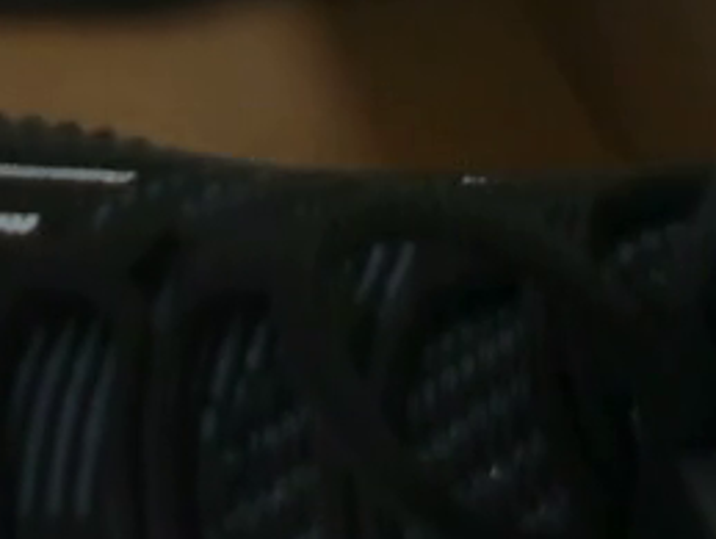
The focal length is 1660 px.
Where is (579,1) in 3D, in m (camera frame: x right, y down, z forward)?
(0.053, -0.065, 0.414)

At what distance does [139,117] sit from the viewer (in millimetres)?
391

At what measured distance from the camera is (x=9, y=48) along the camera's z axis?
384mm

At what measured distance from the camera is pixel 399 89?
16.34 inches

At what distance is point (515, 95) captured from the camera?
1.391 ft

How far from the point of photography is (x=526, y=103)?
1.391 ft

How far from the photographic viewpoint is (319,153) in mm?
404

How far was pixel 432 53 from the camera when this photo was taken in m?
0.420

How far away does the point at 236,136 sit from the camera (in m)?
0.399

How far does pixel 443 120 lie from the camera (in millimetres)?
417

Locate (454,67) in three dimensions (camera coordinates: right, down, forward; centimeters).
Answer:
(2.4, -5.0, 42.0)
